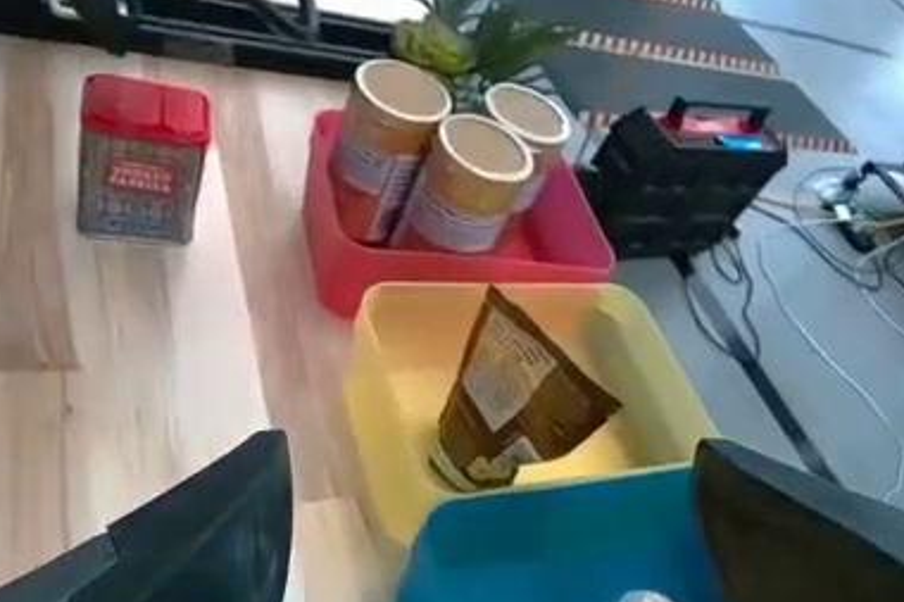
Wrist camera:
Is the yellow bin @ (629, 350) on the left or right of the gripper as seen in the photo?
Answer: right
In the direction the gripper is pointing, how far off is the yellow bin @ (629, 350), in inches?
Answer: 14.5in
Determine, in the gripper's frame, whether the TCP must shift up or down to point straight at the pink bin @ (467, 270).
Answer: down
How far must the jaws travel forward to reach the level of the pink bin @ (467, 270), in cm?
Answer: 35.6cm
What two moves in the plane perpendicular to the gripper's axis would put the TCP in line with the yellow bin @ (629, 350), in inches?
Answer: right by 4.6in / down by 5.0in
